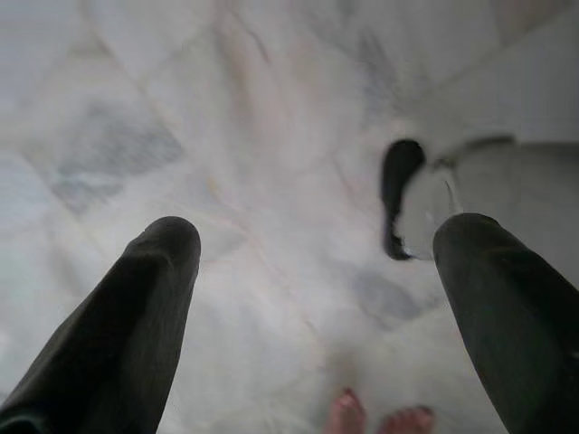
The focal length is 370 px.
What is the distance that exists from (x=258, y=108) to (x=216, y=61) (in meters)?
0.099

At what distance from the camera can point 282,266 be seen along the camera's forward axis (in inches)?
25.38

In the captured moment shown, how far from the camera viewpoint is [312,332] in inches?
26.17

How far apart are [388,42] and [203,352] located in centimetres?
62.8

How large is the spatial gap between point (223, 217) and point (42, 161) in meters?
0.331

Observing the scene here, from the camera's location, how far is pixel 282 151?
0.607m

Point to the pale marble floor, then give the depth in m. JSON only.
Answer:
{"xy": [226, 135], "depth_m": 0.606}

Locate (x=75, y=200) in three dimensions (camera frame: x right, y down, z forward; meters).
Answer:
(-0.381, -0.024, 0.643)

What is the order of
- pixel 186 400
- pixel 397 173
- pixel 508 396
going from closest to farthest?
1. pixel 508 396
2. pixel 397 173
3. pixel 186 400

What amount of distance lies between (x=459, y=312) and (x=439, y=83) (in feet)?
1.866

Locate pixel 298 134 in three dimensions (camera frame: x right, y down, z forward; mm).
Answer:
(12, -131, 600)

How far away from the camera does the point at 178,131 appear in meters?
0.609

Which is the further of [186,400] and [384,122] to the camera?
[186,400]

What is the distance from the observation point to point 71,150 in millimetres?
626

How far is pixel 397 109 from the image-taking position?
1.916 ft

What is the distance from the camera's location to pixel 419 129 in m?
0.588

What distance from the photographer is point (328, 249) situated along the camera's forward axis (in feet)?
2.081

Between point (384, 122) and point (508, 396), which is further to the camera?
point (384, 122)
